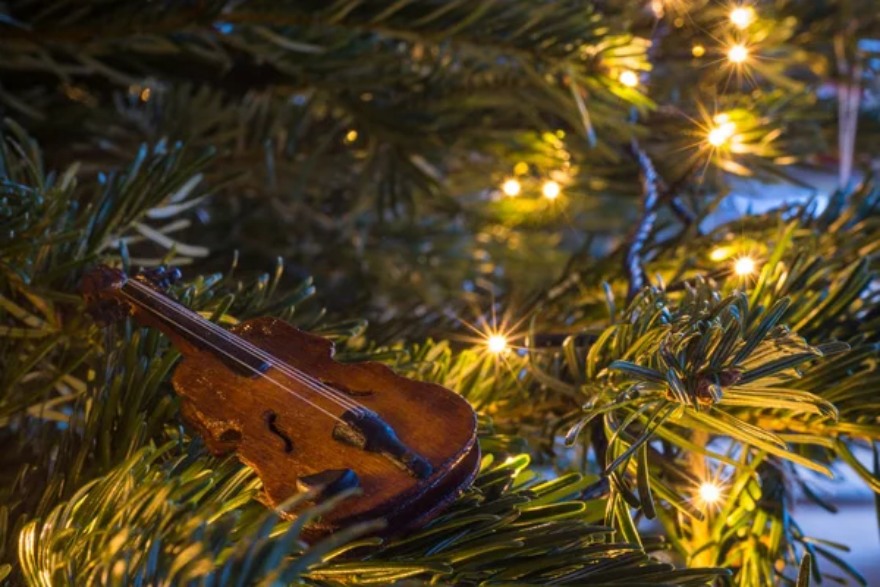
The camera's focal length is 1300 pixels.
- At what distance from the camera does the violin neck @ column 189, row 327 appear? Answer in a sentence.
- The z-distance from the camera to the violin neck @ column 189, row 327 is 29.3 centimetres.
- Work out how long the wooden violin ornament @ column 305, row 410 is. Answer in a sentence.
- Lengthwise, the wooden violin ornament @ column 305, row 410 comes in at around 9.4 centimetres.
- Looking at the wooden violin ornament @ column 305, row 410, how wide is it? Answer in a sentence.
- Side to side, the width of the wooden violin ornament @ column 305, row 410 is about 3.7 centimetres.
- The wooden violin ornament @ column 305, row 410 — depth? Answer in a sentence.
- Measured from the camera, the wooden violin ornament @ column 305, row 410 is 28.5 centimetres away.
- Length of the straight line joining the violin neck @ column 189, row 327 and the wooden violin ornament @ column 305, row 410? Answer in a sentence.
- distance from the violin neck @ column 189, row 327 to the wooden violin ornament @ column 305, row 410 is roughly 3.3 centimetres
